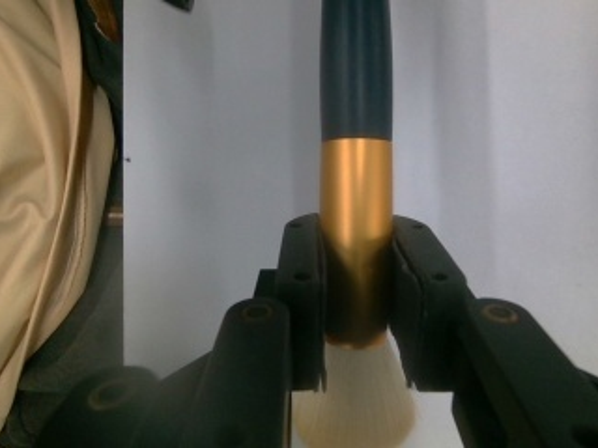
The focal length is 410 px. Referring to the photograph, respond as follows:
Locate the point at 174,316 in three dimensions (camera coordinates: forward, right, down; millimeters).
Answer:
(171, -51, 38)

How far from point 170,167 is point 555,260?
154 mm

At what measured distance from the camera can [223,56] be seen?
164 mm

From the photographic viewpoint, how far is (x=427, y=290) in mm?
64

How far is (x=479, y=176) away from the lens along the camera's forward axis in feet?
0.492

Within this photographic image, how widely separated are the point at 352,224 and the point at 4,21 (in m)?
0.275

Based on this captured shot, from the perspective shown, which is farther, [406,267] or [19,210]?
[19,210]

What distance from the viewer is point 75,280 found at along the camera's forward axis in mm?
250

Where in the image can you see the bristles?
(355, 413)

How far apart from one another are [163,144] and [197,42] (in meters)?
0.044

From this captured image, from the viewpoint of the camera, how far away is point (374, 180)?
7.6cm

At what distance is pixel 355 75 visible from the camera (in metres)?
0.074

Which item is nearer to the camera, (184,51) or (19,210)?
(184,51)

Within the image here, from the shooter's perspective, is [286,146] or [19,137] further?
[19,137]

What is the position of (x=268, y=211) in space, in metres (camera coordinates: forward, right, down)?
(0.163, -0.012, -0.005)

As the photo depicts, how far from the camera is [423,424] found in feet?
0.512

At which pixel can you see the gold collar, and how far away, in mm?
[355,187], 76 mm

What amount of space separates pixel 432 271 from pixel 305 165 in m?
0.100

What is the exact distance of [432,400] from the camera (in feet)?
0.508
